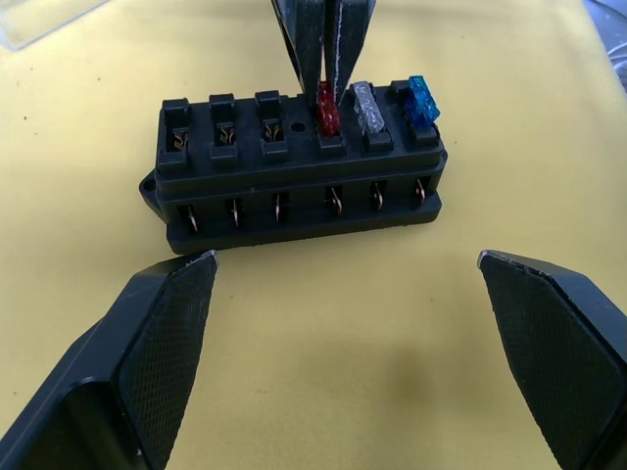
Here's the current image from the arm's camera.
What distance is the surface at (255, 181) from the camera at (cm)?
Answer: Its depth is about 12.0 cm.
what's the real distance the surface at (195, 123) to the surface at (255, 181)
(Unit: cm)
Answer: roughly 3.0 cm
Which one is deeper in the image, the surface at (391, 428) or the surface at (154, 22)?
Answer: The surface at (154, 22) is further away.
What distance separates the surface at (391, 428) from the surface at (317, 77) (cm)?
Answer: Around 10.7 cm.
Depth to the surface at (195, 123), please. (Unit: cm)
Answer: I'd estimate 12.8 cm.
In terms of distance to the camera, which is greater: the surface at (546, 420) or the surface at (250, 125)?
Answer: the surface at (250, 125)
